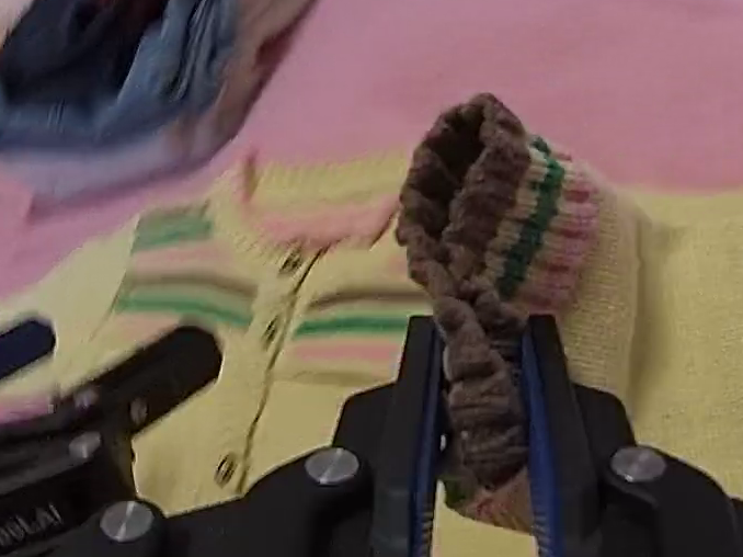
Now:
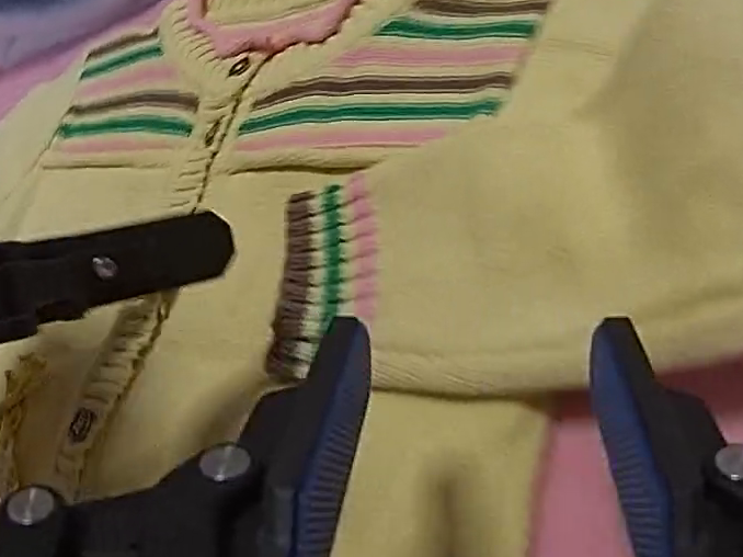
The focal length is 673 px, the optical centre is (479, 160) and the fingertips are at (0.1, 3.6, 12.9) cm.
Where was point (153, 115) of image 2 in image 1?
[209, 300]
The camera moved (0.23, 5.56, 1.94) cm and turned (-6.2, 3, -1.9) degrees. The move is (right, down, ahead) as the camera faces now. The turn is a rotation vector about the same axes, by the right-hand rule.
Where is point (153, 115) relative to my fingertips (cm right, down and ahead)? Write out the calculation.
In image 1: (209, 300)
Lens distortion: too large to triangulate
Depth by eye ≈ 30.9 cm
Right of the camera ≈ -16.3 cm
Down from the camera ≈ -2.2 cm
From the fingertips = (right, down, depth) - fingertips = (-16.3, -2.2, 30.9) - (0.1, 3.6, 12.9) = (-16.4, -5.8, 18.0) cm
Would the fingertips close on that exact spot? no
